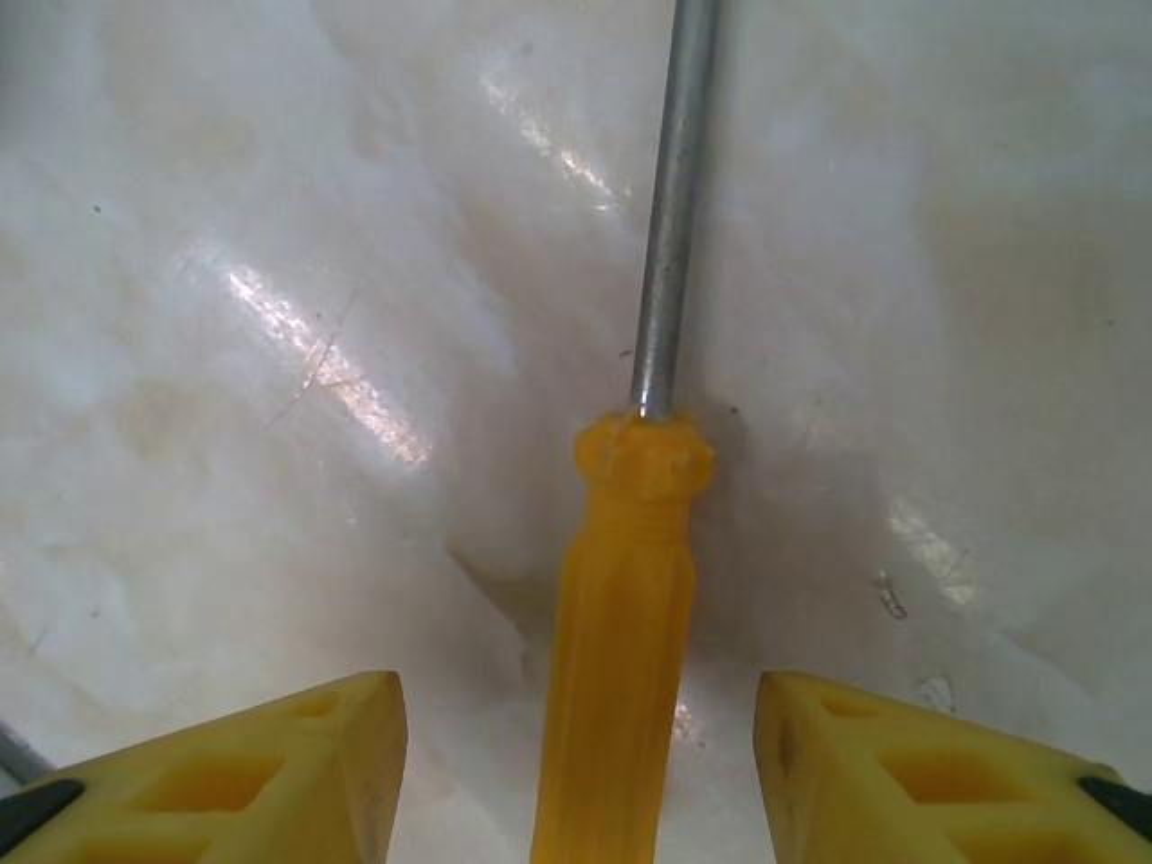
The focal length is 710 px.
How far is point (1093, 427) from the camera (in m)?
0.090
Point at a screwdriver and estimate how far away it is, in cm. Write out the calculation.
Location: (641, 459)
Edge pixels: (591, 428), (702, 440)
Apparent span = sqrt((702 - 591)^2 + (440 - 428)^2) = 112 px
Real span ≈ 1.4 cm
Distance from the camera = focal length * real span / apparent span = 710 * 1.4 / 112 = 8.9 cm
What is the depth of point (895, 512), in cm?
9.6
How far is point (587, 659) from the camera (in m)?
0.087
